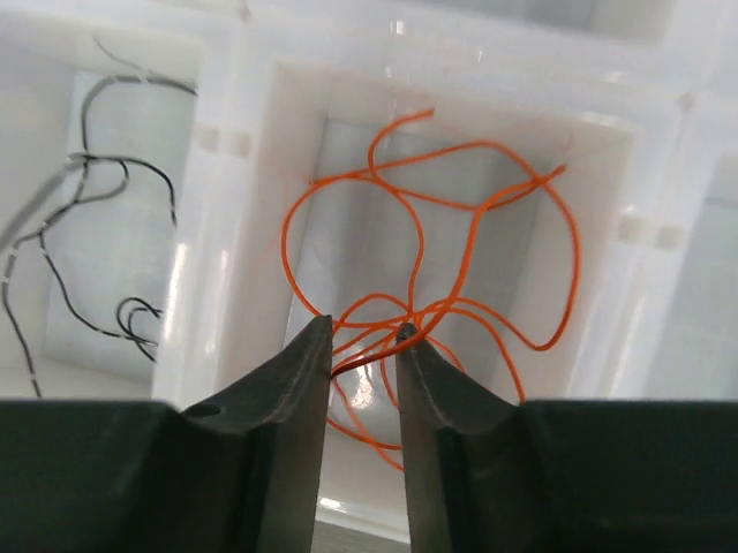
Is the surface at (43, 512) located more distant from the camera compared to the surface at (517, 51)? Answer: Nope.
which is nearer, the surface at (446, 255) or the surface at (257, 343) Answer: The surface at (257, 343).
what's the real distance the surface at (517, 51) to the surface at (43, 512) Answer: 130 millimeters.
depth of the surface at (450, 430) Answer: 60 millimeters.
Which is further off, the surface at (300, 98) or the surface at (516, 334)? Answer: The surface at (516, 334).
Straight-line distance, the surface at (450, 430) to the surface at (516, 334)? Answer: 139 millimeters.
